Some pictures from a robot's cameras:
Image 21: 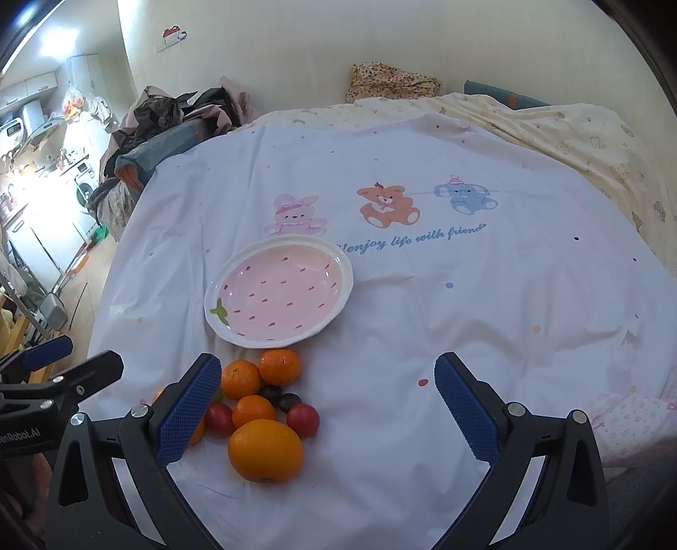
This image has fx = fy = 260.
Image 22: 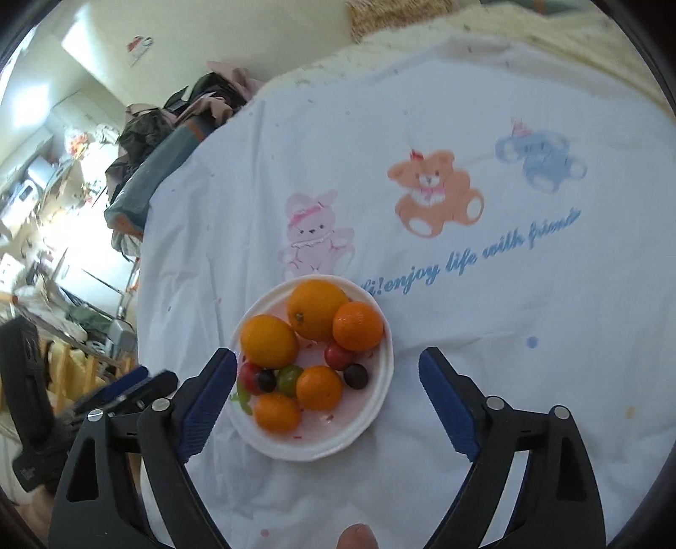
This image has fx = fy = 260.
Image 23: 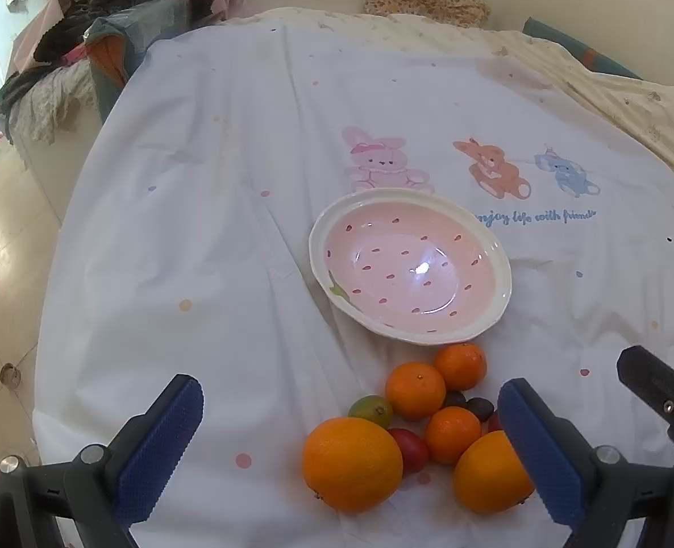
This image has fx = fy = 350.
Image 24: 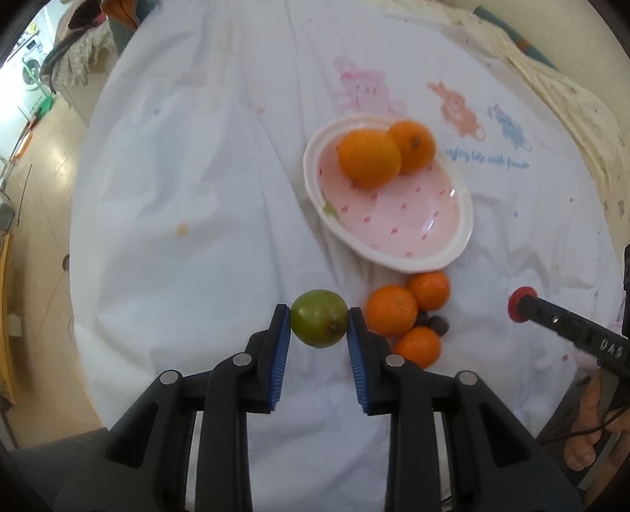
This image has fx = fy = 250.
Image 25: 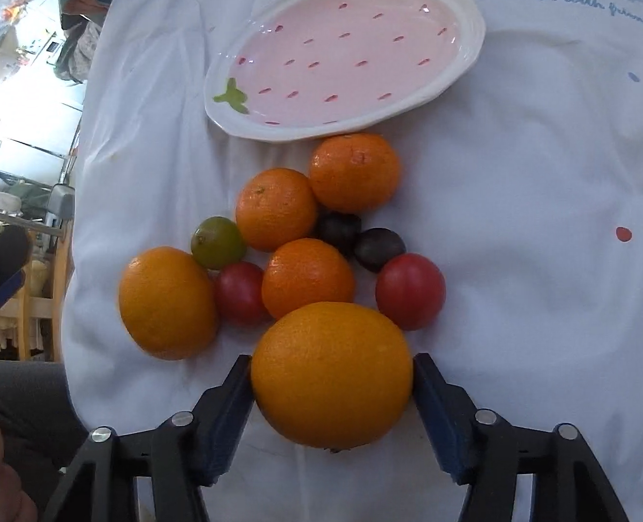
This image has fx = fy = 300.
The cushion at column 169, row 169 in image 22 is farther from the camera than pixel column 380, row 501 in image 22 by 381 mm.
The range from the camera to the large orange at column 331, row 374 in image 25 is 86 mm.
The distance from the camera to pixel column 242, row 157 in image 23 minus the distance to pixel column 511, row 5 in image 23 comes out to -811 mm.
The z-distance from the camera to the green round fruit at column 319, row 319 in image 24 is 111 mm.
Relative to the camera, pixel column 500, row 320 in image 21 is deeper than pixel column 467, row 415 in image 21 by 179 mm.
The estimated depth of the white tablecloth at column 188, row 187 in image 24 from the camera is 192 mm.
